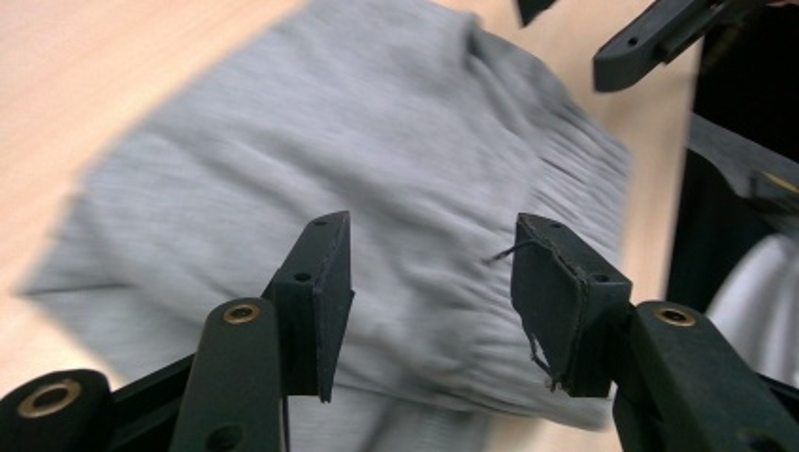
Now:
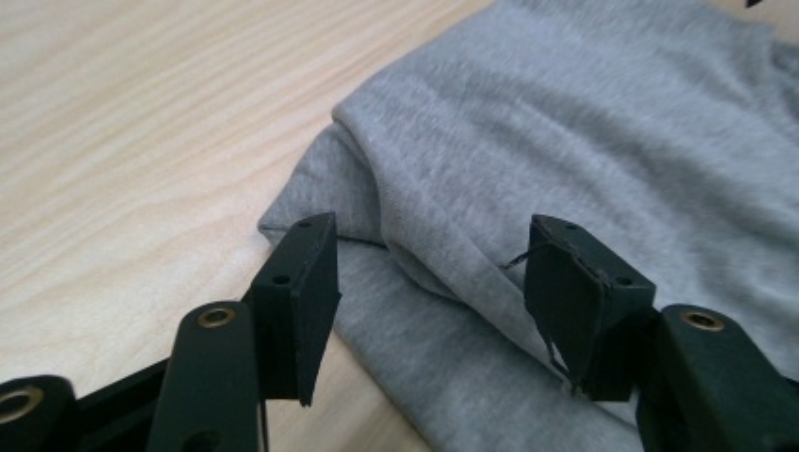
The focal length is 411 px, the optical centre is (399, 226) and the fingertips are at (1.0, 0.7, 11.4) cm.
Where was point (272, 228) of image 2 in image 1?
[39, 292]
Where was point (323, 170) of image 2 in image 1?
[78, 233]
